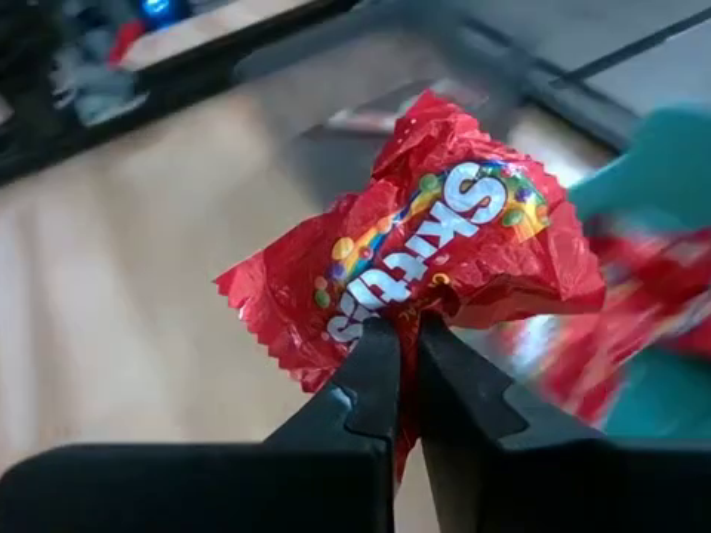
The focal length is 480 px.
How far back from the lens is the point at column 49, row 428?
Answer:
28.6 centimeters.
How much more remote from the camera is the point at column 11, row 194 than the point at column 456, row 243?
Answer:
32.0 centimeters.
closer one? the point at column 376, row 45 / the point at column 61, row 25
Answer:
The point at column 61, row 25.
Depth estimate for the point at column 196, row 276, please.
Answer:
34.2 centimeters.
